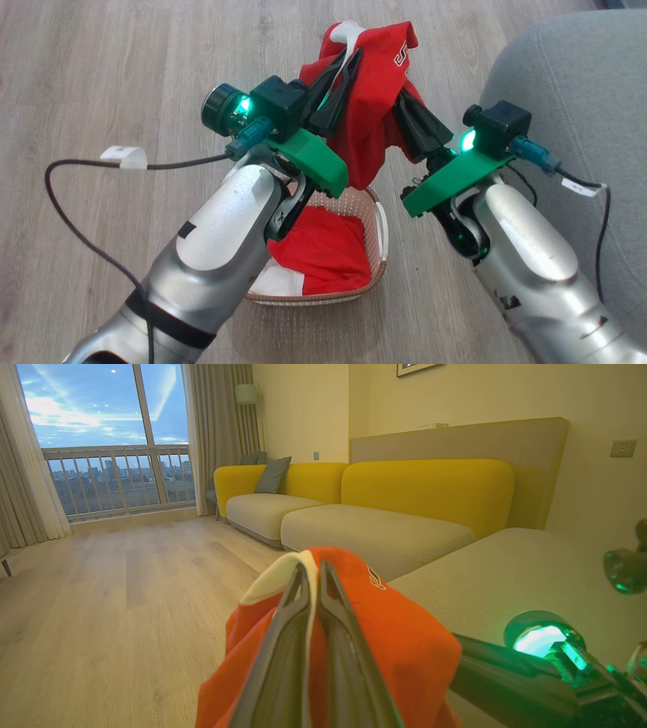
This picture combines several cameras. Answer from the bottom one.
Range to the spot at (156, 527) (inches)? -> 118.7 inches
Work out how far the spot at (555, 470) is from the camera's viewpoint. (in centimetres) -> 120.1 centimetres
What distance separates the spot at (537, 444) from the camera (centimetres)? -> 121.9 centimetres
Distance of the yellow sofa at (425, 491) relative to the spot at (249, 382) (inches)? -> 129.3 inches
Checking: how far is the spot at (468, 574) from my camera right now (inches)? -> 27.0 inches
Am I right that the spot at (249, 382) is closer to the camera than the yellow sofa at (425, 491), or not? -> nope
